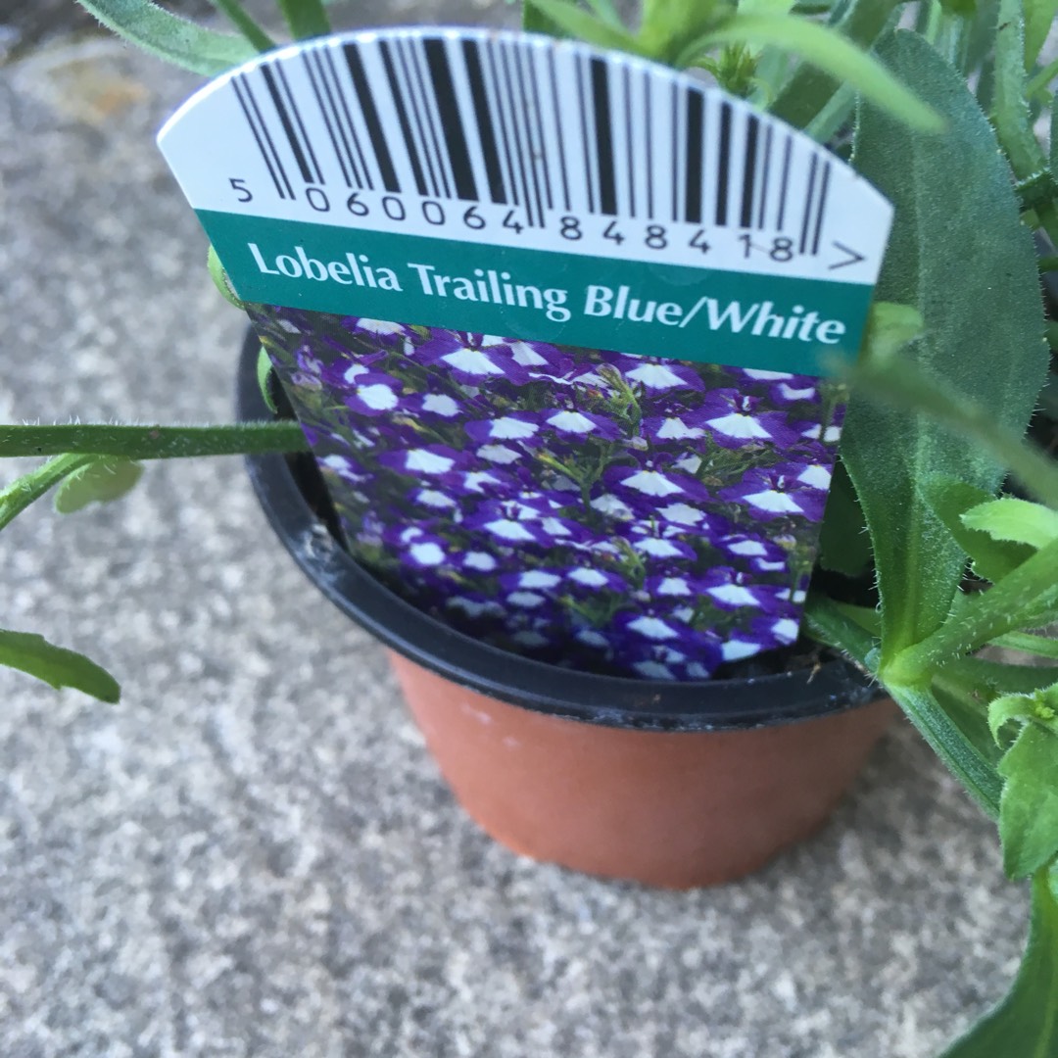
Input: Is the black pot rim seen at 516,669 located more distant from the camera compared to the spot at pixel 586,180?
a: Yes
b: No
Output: a
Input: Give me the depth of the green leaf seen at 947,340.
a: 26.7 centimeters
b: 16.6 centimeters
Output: b
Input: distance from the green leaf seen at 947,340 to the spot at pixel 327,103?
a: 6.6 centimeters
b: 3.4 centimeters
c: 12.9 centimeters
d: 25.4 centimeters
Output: a
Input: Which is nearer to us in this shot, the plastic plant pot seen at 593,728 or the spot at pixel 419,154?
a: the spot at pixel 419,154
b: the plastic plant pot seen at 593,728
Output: a
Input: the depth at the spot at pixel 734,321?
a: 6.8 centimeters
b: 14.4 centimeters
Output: b
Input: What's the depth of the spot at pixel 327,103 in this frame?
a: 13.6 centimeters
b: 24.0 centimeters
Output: a
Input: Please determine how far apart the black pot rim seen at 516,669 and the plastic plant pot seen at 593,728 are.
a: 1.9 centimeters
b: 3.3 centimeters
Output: a
